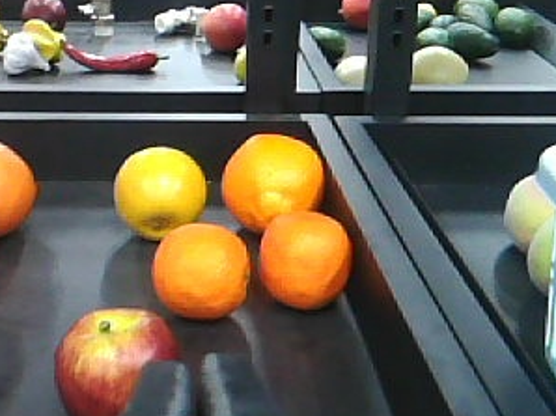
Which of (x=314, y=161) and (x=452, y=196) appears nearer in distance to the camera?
(x=314, y=161)

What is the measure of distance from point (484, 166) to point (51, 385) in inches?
22.11

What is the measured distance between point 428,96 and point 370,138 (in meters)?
0.13

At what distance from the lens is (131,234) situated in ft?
2.79

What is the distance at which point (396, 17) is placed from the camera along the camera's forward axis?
962mm

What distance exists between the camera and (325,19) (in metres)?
1.74

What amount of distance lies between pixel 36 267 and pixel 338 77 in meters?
0.56

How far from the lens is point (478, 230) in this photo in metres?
0.89

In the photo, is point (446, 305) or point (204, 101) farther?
point (204, 101)

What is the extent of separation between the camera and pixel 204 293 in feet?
2.20

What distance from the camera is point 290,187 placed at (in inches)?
32.13

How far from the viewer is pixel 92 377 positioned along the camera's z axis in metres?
0.51

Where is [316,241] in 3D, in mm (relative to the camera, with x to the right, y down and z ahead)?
(29, 25, 700)

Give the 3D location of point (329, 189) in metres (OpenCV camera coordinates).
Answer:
(0.046, -0.017, 0.838)

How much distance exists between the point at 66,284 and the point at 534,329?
369 mm

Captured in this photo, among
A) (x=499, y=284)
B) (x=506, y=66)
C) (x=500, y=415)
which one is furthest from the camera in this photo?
(x=506, y=66)

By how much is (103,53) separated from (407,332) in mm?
1031

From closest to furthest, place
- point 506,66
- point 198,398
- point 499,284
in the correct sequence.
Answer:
point 198,398, point 499,284, point 506,66

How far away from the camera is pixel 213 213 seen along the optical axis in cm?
90.1

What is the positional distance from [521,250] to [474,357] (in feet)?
1.09

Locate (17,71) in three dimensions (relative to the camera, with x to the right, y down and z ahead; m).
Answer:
(-0.388, -0.203, 1.345)

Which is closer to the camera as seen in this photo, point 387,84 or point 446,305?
point 446,305

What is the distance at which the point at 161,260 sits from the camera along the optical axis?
0.68m
